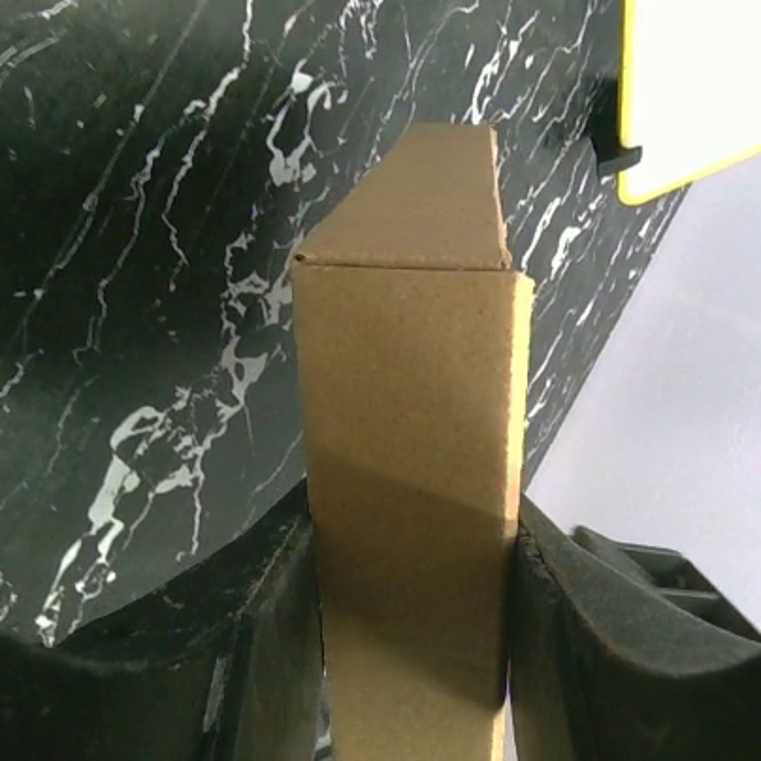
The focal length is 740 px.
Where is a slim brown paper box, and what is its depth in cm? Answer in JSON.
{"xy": [409, 300], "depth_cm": 10.0}
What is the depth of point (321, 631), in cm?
12.6
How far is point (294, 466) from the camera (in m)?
0.36
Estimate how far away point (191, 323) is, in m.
0.26
